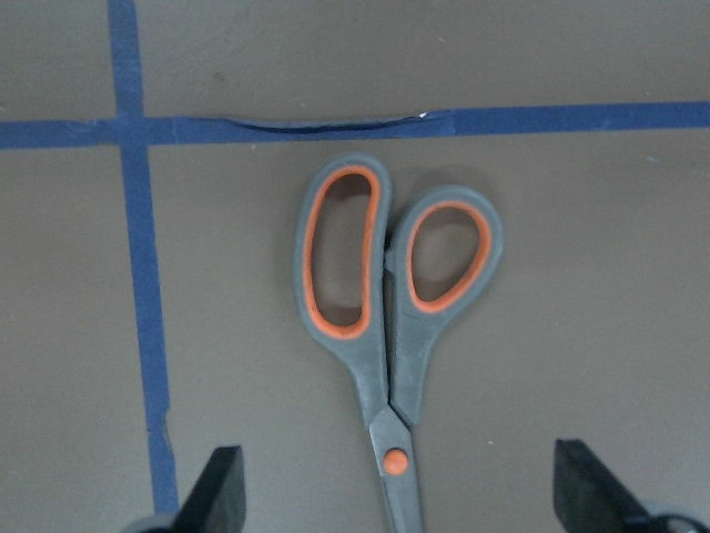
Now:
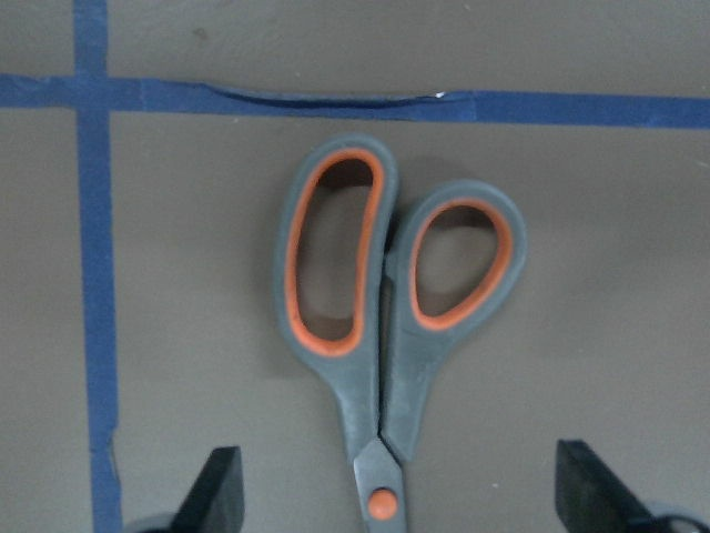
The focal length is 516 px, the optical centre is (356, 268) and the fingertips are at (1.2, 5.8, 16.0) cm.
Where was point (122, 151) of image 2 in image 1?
[160, 179]
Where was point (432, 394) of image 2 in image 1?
[432, 367]
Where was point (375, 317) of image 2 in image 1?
[380, 304]
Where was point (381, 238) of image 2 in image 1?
[380, 238]
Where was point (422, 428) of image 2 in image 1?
[425, 396]
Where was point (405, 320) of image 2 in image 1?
[405, 305]
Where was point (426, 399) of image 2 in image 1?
[427, 370]
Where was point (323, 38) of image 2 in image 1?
[322, 73]
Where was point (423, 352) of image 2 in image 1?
[421, 331]
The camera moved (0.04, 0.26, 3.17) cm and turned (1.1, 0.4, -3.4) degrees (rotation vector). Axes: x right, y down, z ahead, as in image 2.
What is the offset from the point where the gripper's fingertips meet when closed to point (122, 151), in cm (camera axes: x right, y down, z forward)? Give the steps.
Same point in image 1: (160, 179)
Lens distortion: small
With the camera's turn undone = (160, 179) rotated by (-1.1, -0.4, 3.4) degrees = (162, 177)
Parallax in x = 162 - 122 = 40 px
Pixels from centre = 162 - 356 = -194 px
Depth = (focal length * move right - pixels from centre * move ahead) / parallax = (516 * 0.04 - (-194) * 3.17) / 40 = (20.64 - (-614.98)) / 40 = 635.62 / 40 = 15.9 cm
Right of the camera = (x - centre x) * depth / focal length = (122 - 356) * 15.9 / 516 = -7.2 cm
Down from the camera = (y - centre y) * depth / focal length = (151 - 268) * 15.9 / 516 = -3.6 cm
From the fingertips = (right, down, depth) - fingertips = (-7.2, -3.6, 15.9) - (1.2, 5.8, 16.0) = (-8.4, -9.4, -0.1) cm
Between the fingers? no
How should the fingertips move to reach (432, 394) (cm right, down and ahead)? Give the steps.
Same point in image 1: (432, 367)
Lens distortion: small
With the camera's turn undone = (432, 367) rotated by (-1.1, -0.4, 3.4) degrees = (422, 381)
Parallax in y = 381 - 394 = -13 px
Pixels from centre = 381 - 268 = 113 px
Depth = (focal length * move down - pixels from centre * move ahead) / parallax = (516 * 0.26 - 113 * 3.17) / (-13) = (134.16 - 358.21) / (-13) = -224.05 / (-13) = 17.2 cm
Right of the camera = (x - centre x) * depth / focal length = (432 - 356) * 17.2 / 516 = 2.5 cm
Down from the camera = (y - centre y) * depth / focal length = (394 - 268) * 17.2 / 516 = 4.2 cm
From the fingertips = (right, down, depth) - fingertips = (2.5, 4.2, 17.2) - (1.2, 5.8, 16.0) = (1.3, -1.6, 1.2) cm
Between the fingers? maybe
